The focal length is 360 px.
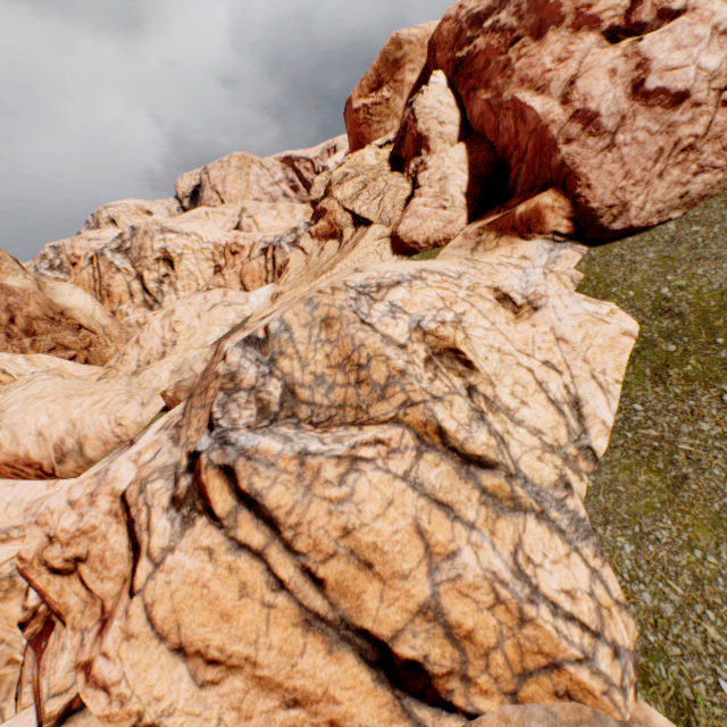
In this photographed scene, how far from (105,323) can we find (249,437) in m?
26.8

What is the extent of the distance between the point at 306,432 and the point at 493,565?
1952mm

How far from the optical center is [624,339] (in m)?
4.41

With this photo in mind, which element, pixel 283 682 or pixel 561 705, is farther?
pixel 283 682

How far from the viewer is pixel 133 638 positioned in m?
3.22

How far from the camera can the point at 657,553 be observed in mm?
3232

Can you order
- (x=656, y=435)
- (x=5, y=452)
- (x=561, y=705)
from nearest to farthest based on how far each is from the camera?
(x=561, y=705), (x=656, y=435), (x=5, y=452)

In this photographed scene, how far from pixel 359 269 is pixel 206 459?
9.37ft

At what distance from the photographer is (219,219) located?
193ft

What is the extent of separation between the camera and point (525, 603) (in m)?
2.83

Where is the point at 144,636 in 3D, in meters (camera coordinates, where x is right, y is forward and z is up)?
(-1.92, 3.19, -2.40)

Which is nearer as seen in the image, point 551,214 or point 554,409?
point 554,409

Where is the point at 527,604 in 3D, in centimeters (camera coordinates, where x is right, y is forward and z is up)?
(128, 283, -188)

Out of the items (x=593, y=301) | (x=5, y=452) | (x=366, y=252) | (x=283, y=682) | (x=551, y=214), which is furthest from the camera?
(x=5, y=452)

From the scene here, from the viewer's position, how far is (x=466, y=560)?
290cm

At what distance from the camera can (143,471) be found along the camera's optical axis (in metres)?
3.65

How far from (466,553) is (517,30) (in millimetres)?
9161

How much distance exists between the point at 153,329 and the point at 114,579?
9.69m

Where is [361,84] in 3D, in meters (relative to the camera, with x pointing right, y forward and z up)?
(-0.05, 11.33, 8.69)

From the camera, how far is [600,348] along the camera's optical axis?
4367 millimetres

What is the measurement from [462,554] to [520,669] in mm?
949

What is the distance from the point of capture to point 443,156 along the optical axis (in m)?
7.75

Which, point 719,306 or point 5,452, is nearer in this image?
point 719,306
